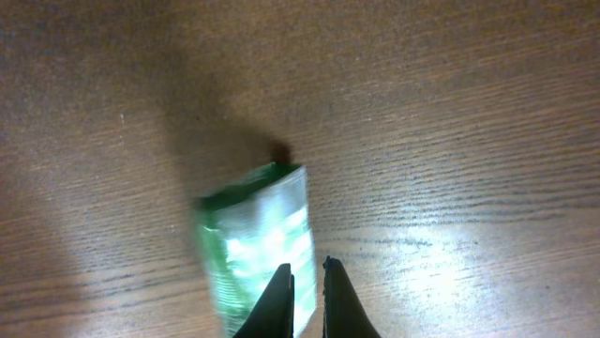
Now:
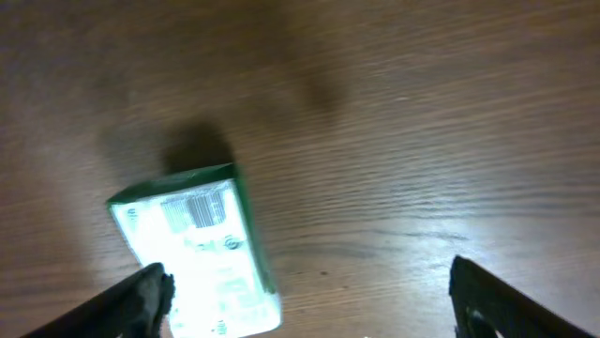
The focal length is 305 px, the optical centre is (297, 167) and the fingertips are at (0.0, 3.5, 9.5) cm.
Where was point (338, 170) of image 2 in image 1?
[314, 184]
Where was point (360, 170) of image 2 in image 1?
[333, 183]
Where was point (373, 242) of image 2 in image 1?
[348, 249]
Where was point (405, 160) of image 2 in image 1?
[372, 173]
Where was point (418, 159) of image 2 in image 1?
[383, 172]
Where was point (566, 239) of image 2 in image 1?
[516, 242]
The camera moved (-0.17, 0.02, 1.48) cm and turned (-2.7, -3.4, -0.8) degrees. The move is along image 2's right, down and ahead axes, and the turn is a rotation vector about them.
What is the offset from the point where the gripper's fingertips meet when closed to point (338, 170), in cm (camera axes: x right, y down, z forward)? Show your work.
In image 1: (314, 184)
Lens distortion: small
Corrected for the turn = (314, 184) rotated by (2.7, 3.4, 0.8) degrees = (332, 170)
Parallax in x = 332 - 338 = -6 px, too small to triangulate
Depth by eye ≈ 14.9 cm
Right of the camera = (x - centre x) · depth / focal length = (338 - 297) · 14.9 / 305 = 2.0 cm
Down from the camera = (y - centre y) · depth / focal length = (170 - 167) · 14.9 / 305 = 0.1 cm
Offset = (right, down, depth) - fingertips = (2.0, 0.1, 14.9) - (0.0, 3.5, 9.5) = (2.0, -3.4, 5.4) cm
Between the fingers? no
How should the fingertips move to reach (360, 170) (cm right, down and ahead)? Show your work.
In image 1: (333, 183)
Lens distortion: small
Corrected for the turn = (333, 183) rotated by (2.7, 3.4, 0.8) degrees = (351, 169)
Parallax in x = 351 - 360 = -9 px, too small to triangulate
Depth by eye ≈ 14.9 cm
Right of the camera = (x - centre x) · depth / focal length = (360 - 297) · 14.9 / 305 = 3.1 cm
Down from the camera = (y - centre y) · depth / focal length = (170 - 167) · 14.9 / 305 = 0.1 cm
Offset = (right, down, depth) - fingertips = (3.1, 0.1, 14.9) - (0.0, 3.5, 9.5) = (3.1, -3.4, 5.4) cm
Between the fingers? no
